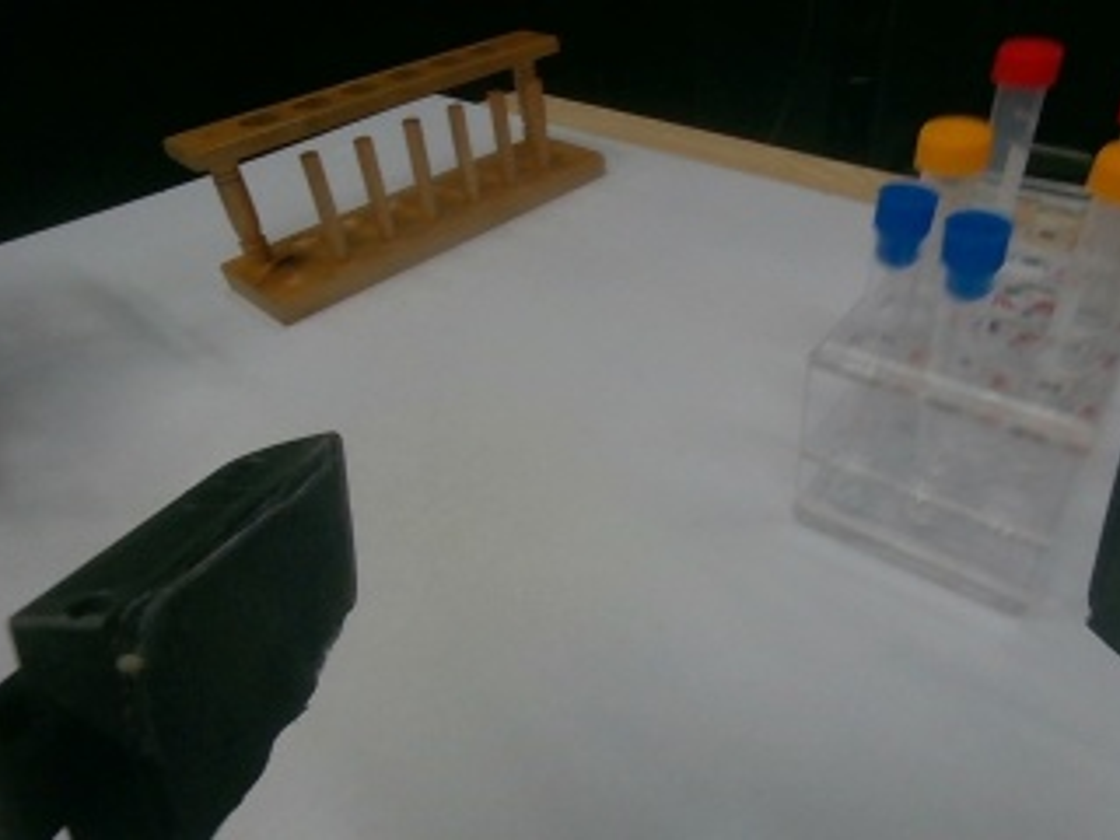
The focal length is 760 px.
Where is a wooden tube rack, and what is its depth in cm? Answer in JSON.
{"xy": [295, 271], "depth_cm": 40.9}
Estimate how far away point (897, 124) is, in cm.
174.8
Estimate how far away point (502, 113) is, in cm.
45.1
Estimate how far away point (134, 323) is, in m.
0.41
